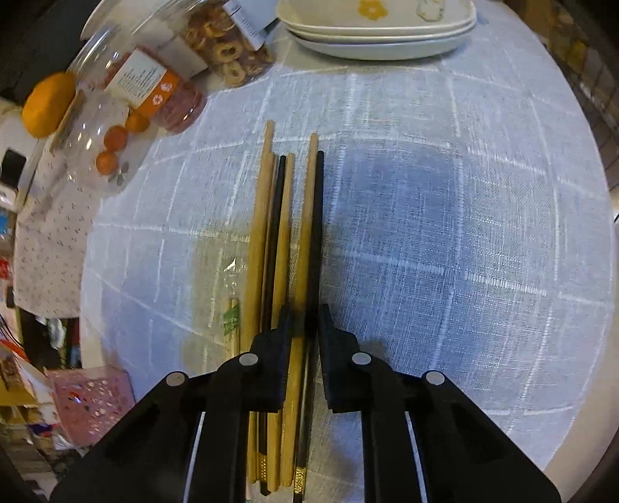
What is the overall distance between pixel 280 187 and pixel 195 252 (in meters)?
0.079

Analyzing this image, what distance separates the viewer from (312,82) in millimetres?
148

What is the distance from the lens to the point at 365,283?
4.65 inches

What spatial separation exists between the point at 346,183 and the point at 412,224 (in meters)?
0.043

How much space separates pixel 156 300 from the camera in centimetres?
17.4

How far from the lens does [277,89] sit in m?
0.159

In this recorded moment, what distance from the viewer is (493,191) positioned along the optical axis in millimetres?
97

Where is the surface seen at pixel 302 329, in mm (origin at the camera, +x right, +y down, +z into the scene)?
(-2, 37, 118)

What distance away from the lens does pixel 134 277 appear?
0.191m

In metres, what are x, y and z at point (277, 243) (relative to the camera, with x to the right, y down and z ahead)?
(-0.016, -0.007, 0.137)

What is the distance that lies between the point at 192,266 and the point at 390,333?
139mm

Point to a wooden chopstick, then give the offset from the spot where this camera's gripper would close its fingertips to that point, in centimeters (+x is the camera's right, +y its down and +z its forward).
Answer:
[310,217], offset (0.1, -5.8, 0.3)

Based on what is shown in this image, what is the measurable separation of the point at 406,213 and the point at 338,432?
0.128 m

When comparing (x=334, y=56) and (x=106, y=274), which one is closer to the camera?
(x=334, y=56)

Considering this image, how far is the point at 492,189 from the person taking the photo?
0.320 ft

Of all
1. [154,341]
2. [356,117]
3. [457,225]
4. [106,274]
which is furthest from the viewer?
[106,274]

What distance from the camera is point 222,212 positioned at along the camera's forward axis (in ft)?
0.517

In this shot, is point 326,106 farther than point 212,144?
No
